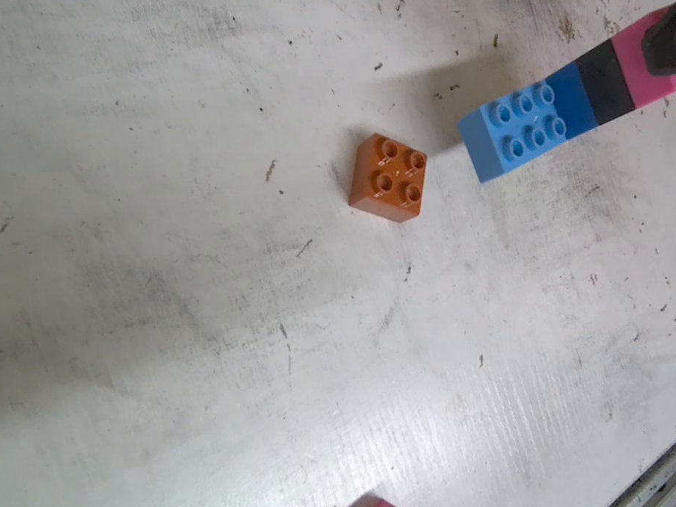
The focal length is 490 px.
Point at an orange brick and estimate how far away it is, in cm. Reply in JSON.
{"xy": [388, 179], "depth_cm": 23.8}
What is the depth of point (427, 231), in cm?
27.5
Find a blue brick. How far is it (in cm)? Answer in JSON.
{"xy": [516, 127], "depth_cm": 24.9}
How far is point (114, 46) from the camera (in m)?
0.203
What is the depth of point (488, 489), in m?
0.282
